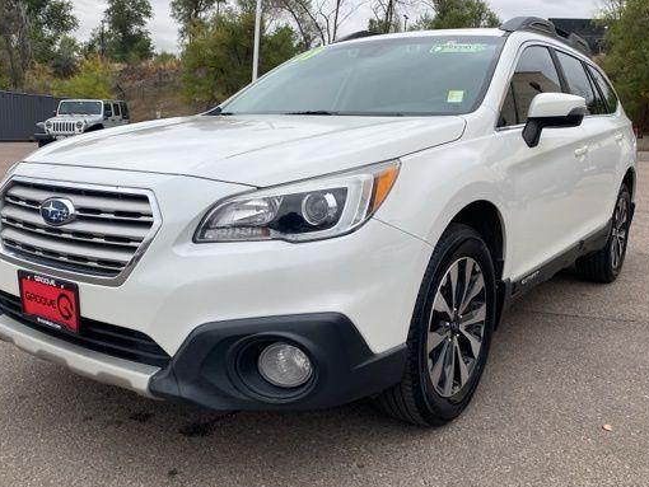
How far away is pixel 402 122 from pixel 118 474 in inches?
68.7

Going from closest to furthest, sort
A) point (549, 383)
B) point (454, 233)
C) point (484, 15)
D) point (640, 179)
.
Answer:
point (454, 233) < point (549, 383) < point (640, 179) < point (484, 15)

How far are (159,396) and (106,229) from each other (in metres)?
0.58

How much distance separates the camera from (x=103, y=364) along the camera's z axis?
2.22 metres

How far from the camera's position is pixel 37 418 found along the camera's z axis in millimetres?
2764

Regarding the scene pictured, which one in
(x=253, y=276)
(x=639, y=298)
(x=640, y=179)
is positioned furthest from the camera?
(x=640, y=179)

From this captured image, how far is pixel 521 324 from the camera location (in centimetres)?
412

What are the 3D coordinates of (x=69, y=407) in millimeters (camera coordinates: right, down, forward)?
(-1103, 710, 2859)

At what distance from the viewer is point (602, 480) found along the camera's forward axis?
7.77 ft

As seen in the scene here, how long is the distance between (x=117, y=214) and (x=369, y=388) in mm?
1014

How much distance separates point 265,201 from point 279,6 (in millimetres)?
43786

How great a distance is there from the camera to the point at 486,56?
333 centimetres

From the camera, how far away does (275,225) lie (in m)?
2.10

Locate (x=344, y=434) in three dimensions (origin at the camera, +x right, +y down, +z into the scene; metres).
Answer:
(0.08, 0.77, 2.67)

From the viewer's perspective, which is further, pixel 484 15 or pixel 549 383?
pixel 484 15

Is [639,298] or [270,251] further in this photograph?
[639,298]

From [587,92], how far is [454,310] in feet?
8.63

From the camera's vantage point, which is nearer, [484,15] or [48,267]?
[48,267]

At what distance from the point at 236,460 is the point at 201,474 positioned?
0.48 ft

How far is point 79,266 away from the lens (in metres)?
2.27

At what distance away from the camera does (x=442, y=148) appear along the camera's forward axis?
2.58 metres

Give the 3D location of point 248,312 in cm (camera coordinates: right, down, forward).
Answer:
(-24, 21, 206)

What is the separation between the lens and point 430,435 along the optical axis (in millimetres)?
2658
